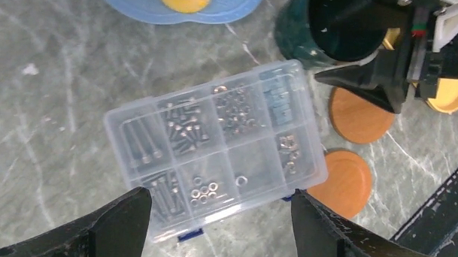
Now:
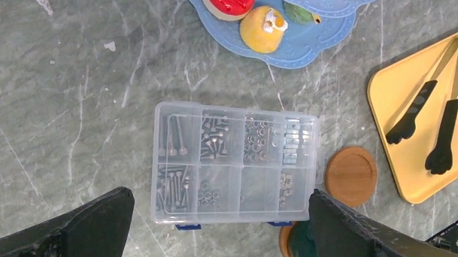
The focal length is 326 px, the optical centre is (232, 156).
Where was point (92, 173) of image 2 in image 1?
[72, 212]
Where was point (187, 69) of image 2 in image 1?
[127, 60]
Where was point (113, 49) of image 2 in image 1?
[34, 72]
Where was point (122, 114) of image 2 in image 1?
[76, 139]
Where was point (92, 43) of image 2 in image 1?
[9, 75]
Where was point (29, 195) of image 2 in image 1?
hidden
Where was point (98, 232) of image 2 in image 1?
on the gripper
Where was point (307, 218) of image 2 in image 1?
[322, 178]
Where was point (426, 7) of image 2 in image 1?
out of view
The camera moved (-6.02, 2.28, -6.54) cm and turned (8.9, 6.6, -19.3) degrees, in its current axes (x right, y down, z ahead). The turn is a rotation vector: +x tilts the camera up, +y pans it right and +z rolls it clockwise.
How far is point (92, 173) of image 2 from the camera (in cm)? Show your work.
In image 1: (72, 212)
Lens distortion: small
Corrected for the turn = (72, 212) rotated by (-8.9, -6.6, 19.3) degrees = (-2, 201)
Parallax in x = -2 − 92 = -94 px
Pixels from centre = -2 − 232 = -234 px
Depth = (focal length × move right − pixels from centre × move ahead) ÷ parallax = (326 × (-6.02) − (-234) × (-6.54)) ÷ (-94) = (-1962.52 − 1530.36) ÷ (-94) = -3492.88 ÷ (-94) = 37.2 cm
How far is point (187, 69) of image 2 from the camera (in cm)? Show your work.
In image 1: (127, 60)
Lens distortion: small
Corrected for the turn = (127, 60) rotated by (-8.9, -6.6, 19.3) degrees = (120, 75)
Parallax in x = 120 − 187 = -67 px
Pixels from centre = 120 − 232 = -112 px
Depth = (focal length × move right − pixels from centre × move ahead) ÷ parallax = (326 × (-6.02) − (-112) × (-6.54)) ÷ (-67) = (-1962.52 − 732.48) ÷ (-67) = -2695 ÷ (-67) = 40.2 cm
